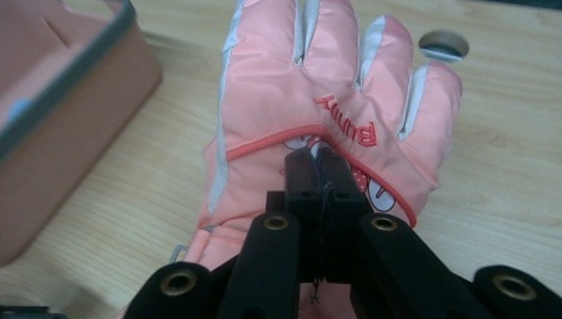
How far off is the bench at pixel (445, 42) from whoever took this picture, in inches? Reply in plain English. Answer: From where the picture was taken, the bench at pixel (445, 42) is about 13.3 in away.
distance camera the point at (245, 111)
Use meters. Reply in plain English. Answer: The distance from the camera to the point at (245, 111) is 0.127 m.
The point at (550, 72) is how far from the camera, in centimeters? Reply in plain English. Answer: The point at (550, 72) sits 28.9 cm from the camera.
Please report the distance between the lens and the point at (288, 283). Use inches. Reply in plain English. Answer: The range from the camera to the point at (288, 283) is 2.1 in.
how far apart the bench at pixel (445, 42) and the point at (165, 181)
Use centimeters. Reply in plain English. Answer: The real-world distance between the bench at pixel (445, 42) and the point at (165, 181) is approximately 33.2 cm.
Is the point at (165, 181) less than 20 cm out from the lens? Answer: no
